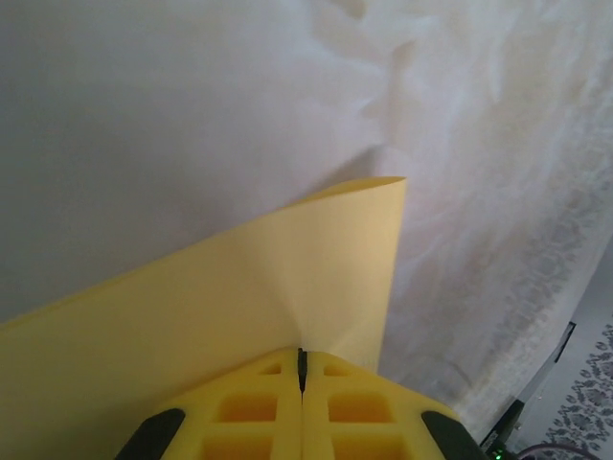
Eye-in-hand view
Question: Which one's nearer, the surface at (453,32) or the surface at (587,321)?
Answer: The surface at (453,32)

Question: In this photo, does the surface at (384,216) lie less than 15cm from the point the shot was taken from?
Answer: Yes

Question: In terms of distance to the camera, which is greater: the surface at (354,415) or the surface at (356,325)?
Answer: The surface at (356,325)

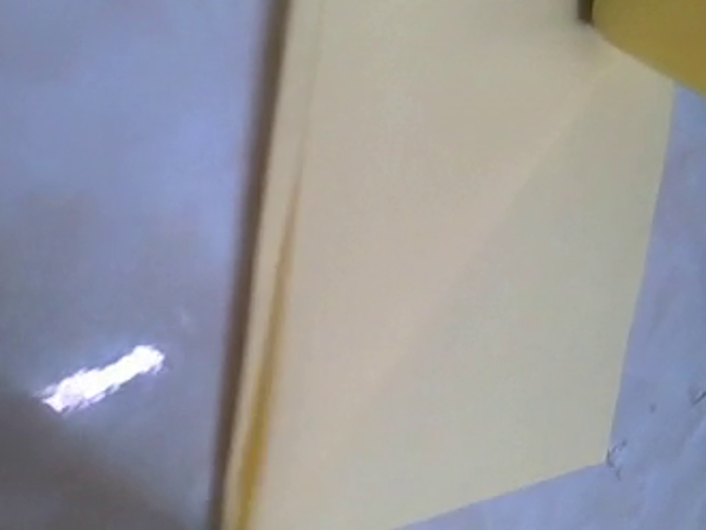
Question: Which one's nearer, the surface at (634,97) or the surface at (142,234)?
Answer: The surface at (142,234)

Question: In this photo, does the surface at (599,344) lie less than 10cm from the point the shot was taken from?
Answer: No

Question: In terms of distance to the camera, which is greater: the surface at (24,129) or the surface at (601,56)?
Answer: The surface at (601,56)

